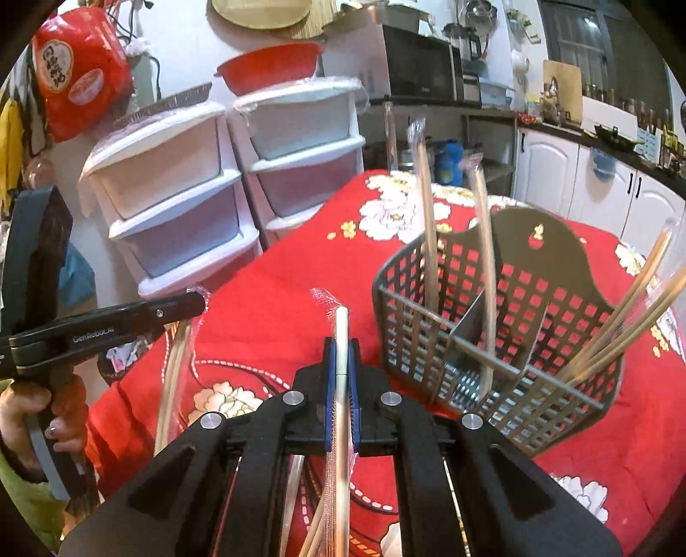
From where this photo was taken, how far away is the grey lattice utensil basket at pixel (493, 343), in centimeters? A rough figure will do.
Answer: About 17 cm from the camera.
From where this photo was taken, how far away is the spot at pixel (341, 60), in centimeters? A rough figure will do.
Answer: About 66 cm from the camera.
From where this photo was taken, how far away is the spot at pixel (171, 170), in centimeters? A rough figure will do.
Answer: About 44 cm from the camera.
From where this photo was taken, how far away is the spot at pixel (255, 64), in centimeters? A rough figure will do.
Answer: About 44 cm from the camera.
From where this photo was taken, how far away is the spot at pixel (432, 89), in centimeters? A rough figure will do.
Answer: About 70 cm from the camera.
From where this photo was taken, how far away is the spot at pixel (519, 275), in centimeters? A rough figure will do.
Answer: About 16 cm from the camera.
